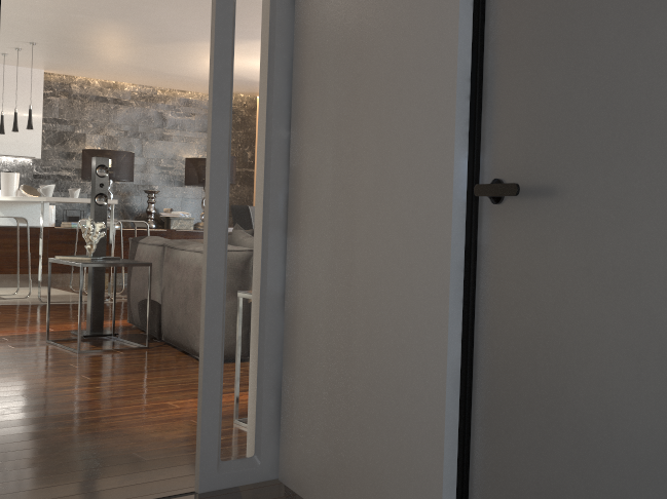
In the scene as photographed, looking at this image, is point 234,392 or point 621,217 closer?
point 621,217

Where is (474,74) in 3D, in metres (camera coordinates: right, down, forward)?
(0.33, -0.41, 2.10)

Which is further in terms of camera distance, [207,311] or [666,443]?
[207,311]

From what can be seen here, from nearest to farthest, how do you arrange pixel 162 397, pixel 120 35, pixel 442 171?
pixel 442 171, pixel 162 397, pixel 120 35

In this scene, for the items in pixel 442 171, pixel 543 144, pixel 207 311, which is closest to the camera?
pixel 543 144

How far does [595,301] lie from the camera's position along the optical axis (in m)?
1.72

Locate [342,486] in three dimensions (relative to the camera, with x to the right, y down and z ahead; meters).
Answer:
(0.03, 0.68, 2.66)

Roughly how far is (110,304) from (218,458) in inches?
247

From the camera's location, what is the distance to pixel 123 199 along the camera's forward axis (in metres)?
12.0

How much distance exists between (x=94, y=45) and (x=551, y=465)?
829cm

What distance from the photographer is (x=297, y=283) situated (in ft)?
9.89

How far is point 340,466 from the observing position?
2674mm

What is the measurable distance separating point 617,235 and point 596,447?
0.41m

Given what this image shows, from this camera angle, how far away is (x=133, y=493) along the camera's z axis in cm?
301

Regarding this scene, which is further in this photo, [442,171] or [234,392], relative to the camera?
[234,392]

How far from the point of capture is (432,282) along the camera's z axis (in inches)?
86.6

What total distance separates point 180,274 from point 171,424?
2035mm

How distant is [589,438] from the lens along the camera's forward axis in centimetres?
173

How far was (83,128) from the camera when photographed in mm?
11725

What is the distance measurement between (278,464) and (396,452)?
2.92 ft

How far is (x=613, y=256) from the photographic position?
167 cm

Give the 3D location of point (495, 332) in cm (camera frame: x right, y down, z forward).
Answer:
(37, 19, 203)

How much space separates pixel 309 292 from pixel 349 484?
0.62m
